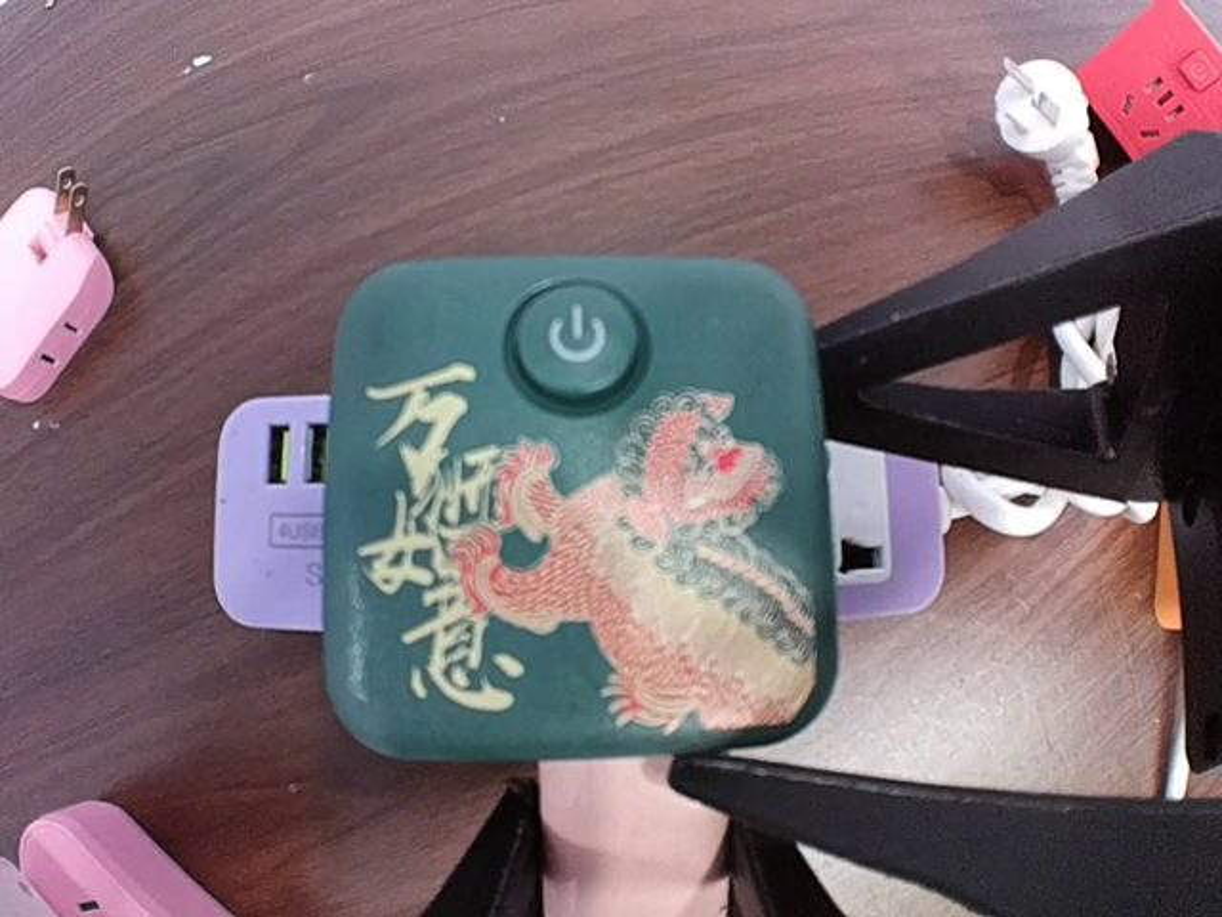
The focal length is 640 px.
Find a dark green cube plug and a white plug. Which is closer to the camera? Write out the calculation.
Dark green cube plug: at (571, 507), depth ≈ 6.3 cm
White plug: at (1041, 106), depth ≈ 15.5 cm
Comparison: 6.3 < 15.5
Closer to the camera: dark green cube plug
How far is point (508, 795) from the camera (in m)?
0.08
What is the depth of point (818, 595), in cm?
6.5
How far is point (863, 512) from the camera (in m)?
0.13
